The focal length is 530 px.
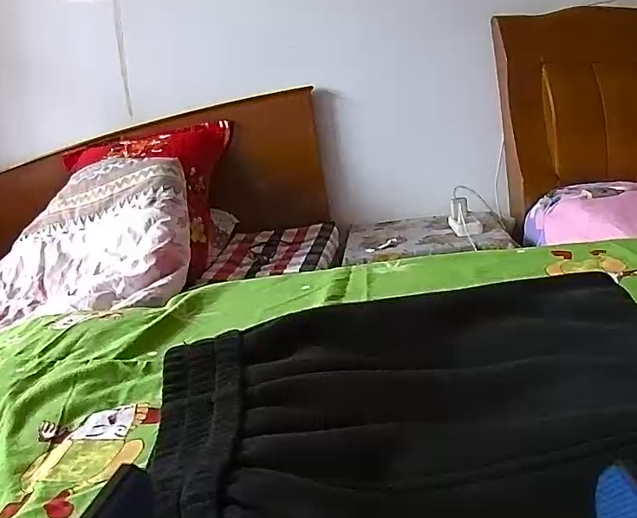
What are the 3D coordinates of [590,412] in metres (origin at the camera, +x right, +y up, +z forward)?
(0.109, -0.060, 0.188)

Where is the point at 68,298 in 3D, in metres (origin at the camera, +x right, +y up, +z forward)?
(-0.587, -0.078, 1.154)

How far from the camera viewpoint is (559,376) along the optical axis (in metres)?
0.235

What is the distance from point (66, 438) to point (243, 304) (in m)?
0.274

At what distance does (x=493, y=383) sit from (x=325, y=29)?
1.623 m

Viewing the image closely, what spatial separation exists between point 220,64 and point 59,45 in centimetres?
65.5

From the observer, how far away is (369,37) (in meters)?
1.639

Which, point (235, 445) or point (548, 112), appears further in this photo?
point (548, 112)

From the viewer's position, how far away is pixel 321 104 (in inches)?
67.31

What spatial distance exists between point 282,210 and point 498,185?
722 millimetres

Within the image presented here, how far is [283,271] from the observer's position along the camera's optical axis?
1357 millimetres

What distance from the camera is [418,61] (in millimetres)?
1641

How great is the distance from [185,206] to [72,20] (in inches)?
38.51

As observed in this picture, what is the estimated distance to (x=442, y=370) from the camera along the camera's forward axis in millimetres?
262

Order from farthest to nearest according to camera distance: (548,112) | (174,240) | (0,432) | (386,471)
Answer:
(548,112), (174,240), (0,432), (386,471)

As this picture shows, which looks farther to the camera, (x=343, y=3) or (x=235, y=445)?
(x=343, y=3)

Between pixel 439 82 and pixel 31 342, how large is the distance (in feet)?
4.854

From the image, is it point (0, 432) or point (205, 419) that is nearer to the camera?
point (205, 419)

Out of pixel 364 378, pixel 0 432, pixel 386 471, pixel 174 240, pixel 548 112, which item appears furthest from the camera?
pixel 548 112

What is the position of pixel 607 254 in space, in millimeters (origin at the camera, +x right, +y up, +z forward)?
(341, 12, 573)

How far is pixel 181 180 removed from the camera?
142.9 cm

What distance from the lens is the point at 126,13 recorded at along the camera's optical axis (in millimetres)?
1677

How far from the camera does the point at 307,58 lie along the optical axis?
1.676m
